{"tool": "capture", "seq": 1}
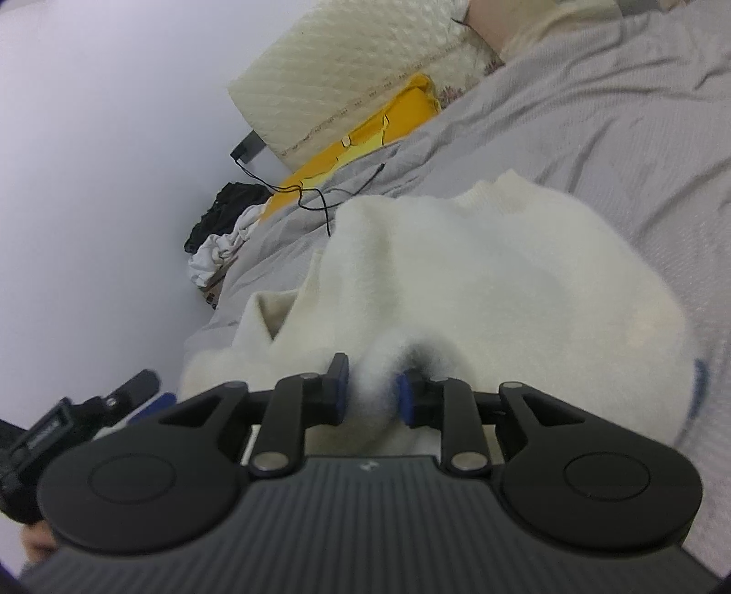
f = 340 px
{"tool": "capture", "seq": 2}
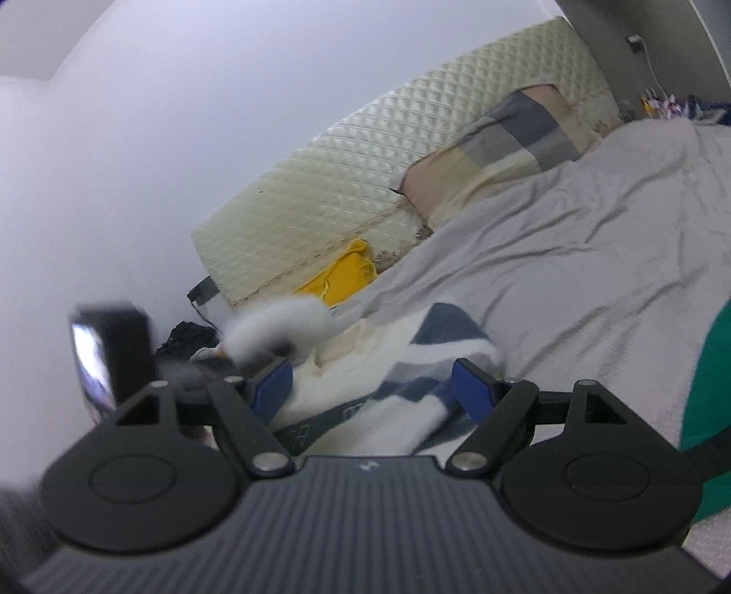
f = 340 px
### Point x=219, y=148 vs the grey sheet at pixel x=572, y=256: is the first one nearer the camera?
no

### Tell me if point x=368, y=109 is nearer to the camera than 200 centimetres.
yes

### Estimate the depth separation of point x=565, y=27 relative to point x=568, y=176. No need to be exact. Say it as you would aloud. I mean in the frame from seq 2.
eighteen centimetres

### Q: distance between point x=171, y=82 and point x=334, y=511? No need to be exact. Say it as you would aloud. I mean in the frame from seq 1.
one hundred sixty-three centimetres

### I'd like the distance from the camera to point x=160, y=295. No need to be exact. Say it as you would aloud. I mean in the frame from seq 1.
one hundred twelve centimetres

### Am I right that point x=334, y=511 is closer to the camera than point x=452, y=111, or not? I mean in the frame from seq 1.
yes

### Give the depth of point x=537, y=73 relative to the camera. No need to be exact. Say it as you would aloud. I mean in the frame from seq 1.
fifty-two centimetres

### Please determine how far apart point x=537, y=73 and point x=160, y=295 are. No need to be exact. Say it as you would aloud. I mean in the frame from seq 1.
one hundred thirty-six centimetres

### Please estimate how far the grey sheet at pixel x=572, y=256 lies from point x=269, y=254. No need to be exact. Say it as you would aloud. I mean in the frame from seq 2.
one hundred five centimetres

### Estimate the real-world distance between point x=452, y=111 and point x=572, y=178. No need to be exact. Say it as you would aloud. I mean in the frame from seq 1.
forty-one centimetres

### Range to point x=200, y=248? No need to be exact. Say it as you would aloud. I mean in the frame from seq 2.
one hundred twenty-eight centimetres

